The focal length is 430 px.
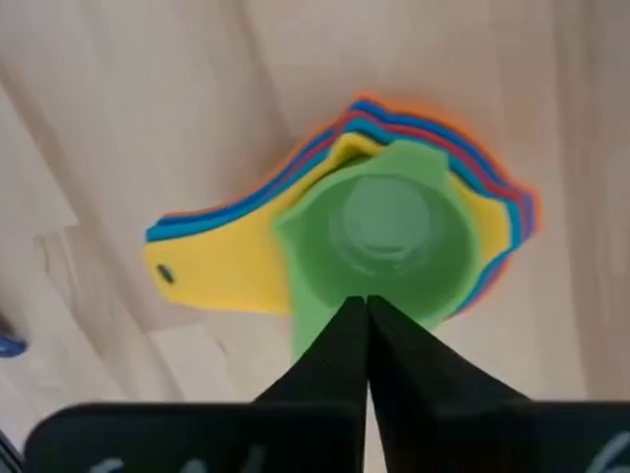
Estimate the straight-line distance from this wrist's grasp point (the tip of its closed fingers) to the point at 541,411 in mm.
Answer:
75

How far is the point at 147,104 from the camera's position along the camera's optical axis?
0.205m

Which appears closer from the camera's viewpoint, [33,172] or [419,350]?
[419,350]

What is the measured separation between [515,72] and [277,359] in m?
0.198

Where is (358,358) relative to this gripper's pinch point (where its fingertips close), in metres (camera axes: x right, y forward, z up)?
(-0.006, -0.039, -0.001)

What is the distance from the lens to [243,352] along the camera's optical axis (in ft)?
0.862

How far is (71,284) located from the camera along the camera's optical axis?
270mm

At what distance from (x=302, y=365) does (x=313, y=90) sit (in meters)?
0.144

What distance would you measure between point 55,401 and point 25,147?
0.206m

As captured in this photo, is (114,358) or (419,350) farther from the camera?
(114,358)

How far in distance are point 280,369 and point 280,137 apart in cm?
14.4

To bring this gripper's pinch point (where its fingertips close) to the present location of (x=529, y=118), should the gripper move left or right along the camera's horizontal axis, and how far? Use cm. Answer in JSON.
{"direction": "right", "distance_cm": 7.5}

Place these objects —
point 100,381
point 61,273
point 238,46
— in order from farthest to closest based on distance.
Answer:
point 100,381
point 61,273
point 238,46

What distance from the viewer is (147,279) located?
9.96 inches

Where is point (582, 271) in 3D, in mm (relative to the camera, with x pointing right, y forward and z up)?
(125, 193, -16)

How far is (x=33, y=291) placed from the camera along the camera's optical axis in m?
0.280

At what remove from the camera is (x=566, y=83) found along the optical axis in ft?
0.531

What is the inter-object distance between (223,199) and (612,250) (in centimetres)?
18.6

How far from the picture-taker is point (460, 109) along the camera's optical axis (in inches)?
6.88

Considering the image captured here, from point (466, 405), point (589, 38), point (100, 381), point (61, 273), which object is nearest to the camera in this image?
point (466, 405)

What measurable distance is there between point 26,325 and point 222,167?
20.1cm

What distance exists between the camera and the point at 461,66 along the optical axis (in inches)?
6.60

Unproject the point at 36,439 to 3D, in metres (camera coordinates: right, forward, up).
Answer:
(-0.023, 0.035, -0.017)

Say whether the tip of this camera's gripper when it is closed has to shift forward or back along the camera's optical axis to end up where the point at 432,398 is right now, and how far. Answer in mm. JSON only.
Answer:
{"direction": "back", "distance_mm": 51}

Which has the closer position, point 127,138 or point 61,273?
point 127,138

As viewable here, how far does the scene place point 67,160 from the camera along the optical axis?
0.229 m

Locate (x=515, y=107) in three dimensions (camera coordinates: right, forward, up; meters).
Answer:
(0.082, 0.169, 0.053)
